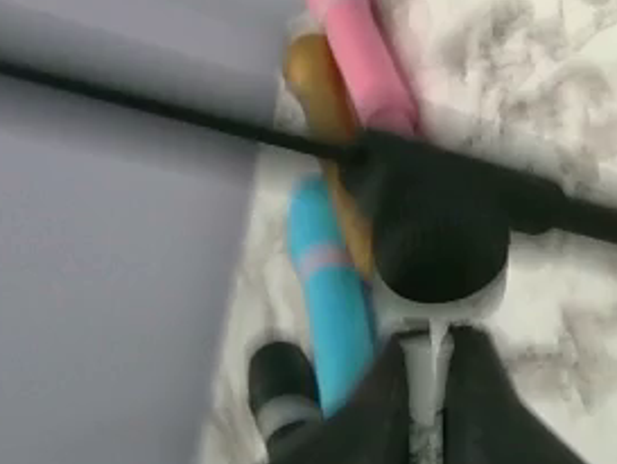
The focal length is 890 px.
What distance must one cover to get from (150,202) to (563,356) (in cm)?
56.9

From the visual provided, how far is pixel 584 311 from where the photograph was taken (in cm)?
33.6

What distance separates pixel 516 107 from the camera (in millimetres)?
419

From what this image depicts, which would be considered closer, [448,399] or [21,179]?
[448,399]

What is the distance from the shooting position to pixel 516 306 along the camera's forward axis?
1.257 ft

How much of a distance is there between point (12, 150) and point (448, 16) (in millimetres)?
452

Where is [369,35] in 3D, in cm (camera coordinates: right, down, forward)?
(4.0, -12.7, 57.6)

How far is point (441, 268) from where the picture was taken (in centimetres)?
17.7

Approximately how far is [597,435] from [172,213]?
597mm

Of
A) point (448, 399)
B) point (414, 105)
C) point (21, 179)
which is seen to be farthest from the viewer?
point (21, 179)

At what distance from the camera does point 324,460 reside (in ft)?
0.293

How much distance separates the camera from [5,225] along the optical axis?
817mm

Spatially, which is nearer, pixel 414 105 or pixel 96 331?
pixel 414 105

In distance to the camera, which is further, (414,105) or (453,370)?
(414,105)

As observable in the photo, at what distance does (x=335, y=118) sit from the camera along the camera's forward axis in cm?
58.1

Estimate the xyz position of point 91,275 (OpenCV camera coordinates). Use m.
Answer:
(-0.188, 0.038, 0.837)

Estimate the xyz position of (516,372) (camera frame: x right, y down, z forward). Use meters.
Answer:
(0.089, 0.060, 0.373)

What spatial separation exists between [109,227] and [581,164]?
56.4cm

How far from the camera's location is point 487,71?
1.492 ft

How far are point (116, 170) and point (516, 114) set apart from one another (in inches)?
19.83

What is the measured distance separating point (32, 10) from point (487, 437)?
80.5cm

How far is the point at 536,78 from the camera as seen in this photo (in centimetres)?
40.6

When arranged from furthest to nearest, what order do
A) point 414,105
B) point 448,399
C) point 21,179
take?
point 21,179 > point 414,105 > point 448,399
